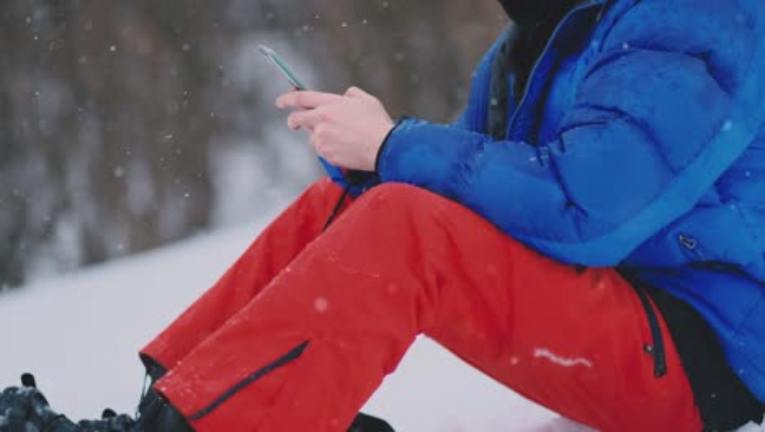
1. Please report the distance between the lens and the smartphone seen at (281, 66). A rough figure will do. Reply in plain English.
It's about 2.5 m away.
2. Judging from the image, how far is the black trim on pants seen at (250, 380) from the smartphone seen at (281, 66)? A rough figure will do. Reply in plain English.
Approximately 0.6 m.
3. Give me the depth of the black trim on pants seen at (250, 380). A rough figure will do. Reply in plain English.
Maybe 2.1 m.
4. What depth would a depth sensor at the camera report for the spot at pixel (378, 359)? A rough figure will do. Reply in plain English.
Close to 2.1 m.
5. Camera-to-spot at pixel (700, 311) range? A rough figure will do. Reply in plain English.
2.3 m from the camera.
